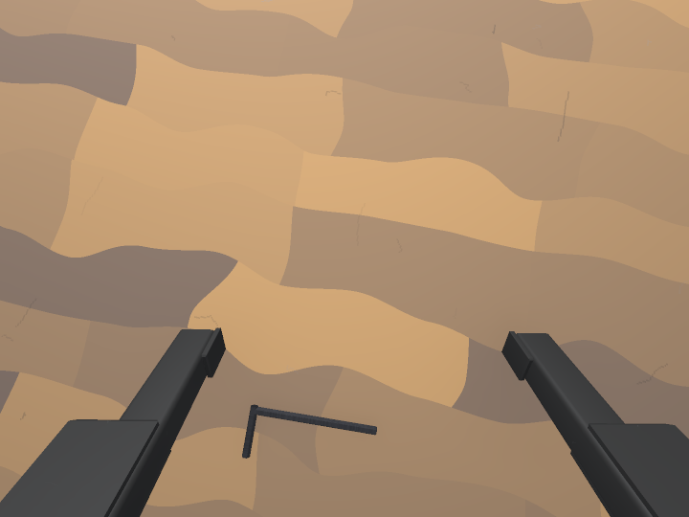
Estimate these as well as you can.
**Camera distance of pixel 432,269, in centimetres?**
Approx. 12.9 centimetres

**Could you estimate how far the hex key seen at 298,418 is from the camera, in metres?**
Approx. 0.119 metres

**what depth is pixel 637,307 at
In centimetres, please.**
Approx. 12.4 centimetres

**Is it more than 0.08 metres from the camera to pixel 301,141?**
Yes

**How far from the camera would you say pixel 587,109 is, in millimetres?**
Approx. 137 millimetres

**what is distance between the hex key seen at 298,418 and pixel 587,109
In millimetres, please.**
Approx. 187 millimetres

